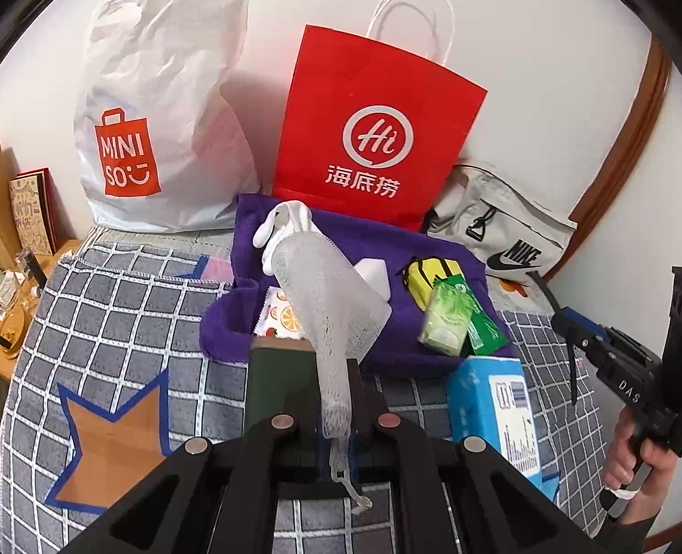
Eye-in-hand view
**Compare the depth of the dark green box at (283, 380) and the white bunny toy at (283, 223); which is closer to the camera?**
The dark green box.

**Compare the depth of the purple towel at (382, 241) and the white Miniso bag at (157, 119); which is closer to the camera?**
The white Miniso bag.

**Compare the depth of the surface at (223, 329) and the fruit-print sachet at (278, 317); which is closer to the camera?**
The surface at (223, 329).

**Compare the depth of the checked bedspread at (112, 308) and the grey Nike bag at (504, 236); which is closer to the camera?**
The checked bedspread.

